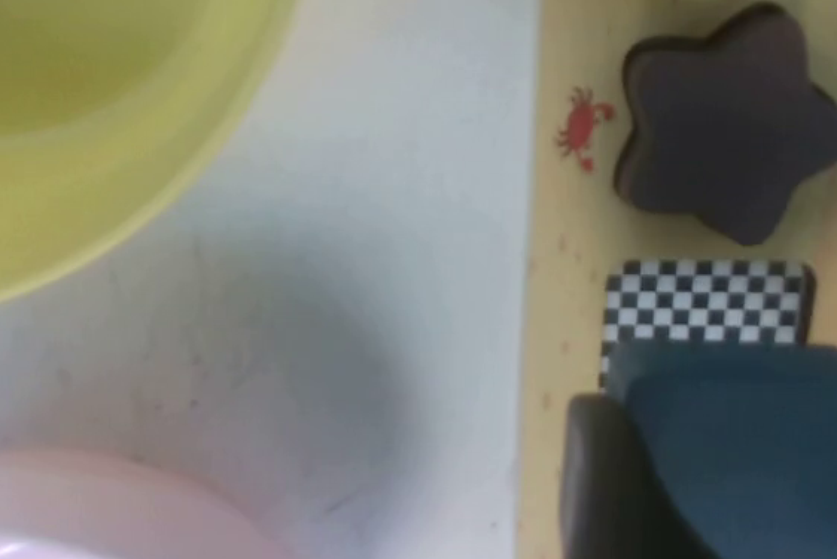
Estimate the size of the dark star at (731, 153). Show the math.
Actual size ~ 3.6 cm
Endpoints: (669, 36), (773, 230)
Size in pixels = sqrt((773 - 669)**2 + (230 - 36)**2) = 220 px
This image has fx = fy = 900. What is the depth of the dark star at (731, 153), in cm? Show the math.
Distance = focal length * actual size / size in pixels = 900 * 3.6 / 220 = 14.7 cm
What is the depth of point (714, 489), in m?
0.118
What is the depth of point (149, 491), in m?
0.155
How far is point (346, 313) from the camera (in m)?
0.164
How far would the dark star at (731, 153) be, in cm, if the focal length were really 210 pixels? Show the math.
Distance = focal length * actual size / size in pixels = 210 * 3.6 / 220 = 3.4 cm
